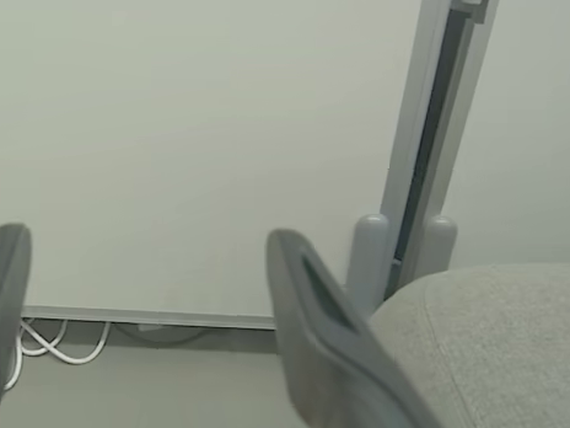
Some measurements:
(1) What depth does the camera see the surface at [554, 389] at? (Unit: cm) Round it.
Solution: ~36 centimetres.
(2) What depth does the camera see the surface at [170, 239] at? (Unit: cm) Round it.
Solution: ~76 centimetres.
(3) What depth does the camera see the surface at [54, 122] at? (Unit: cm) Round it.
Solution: ~67 centimetres.
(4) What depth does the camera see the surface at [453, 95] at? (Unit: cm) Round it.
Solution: ~72 centimetres.
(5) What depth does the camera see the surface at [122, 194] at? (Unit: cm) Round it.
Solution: ~72 centimetres.
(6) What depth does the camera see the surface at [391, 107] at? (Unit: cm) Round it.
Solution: ~71 centimetres.
